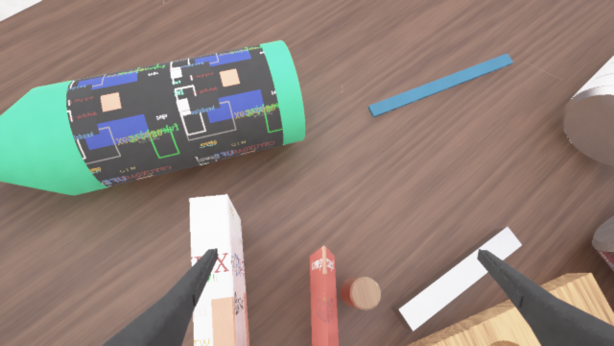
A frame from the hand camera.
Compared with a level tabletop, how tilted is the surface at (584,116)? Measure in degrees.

90

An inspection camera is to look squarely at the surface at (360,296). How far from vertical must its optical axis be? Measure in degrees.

0

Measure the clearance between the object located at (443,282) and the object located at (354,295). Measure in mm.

19

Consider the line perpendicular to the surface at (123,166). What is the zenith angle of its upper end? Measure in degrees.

67

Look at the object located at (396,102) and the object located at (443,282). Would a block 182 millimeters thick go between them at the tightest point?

no

